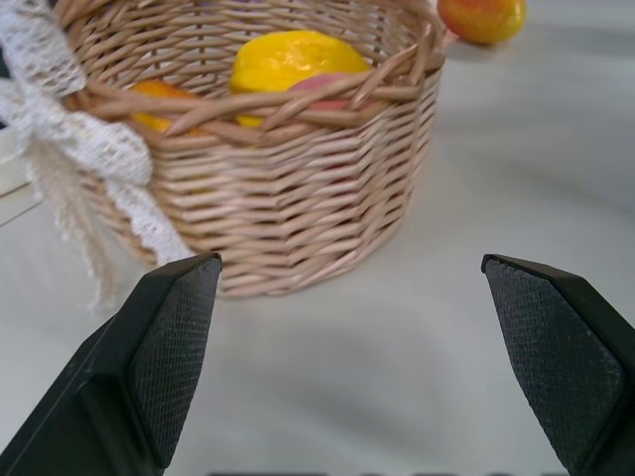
Find the distance between the basket at column 287, row 199 and the camera. [centimetres] Reply in plain English.
From where the picture was taken, the basket at column 287, row 199 is about 15.6 centimeters away.
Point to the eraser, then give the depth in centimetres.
The camera can't see the eraser from here.
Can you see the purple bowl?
No
